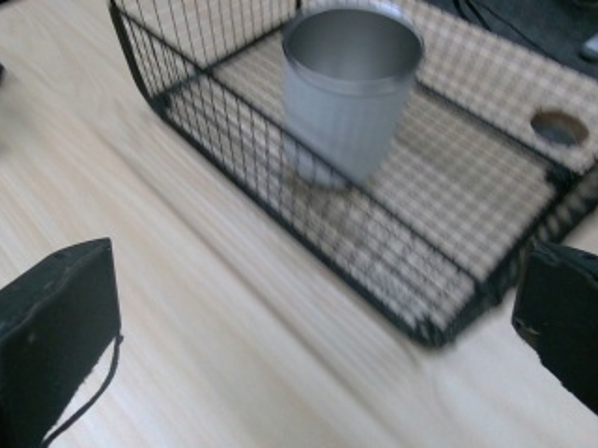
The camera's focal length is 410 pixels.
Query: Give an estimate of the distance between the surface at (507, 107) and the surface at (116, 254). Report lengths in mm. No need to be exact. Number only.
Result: 362
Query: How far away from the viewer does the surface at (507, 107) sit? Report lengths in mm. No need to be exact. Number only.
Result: 383
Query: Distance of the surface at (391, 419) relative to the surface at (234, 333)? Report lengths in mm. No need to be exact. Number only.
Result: 109
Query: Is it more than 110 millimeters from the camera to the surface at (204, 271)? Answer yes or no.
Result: yes
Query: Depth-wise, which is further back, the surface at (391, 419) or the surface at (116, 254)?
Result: surface at (116, 254)
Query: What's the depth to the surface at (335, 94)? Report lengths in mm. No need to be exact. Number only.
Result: 246
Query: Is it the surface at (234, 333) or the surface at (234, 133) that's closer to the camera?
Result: surface at (234, 333)
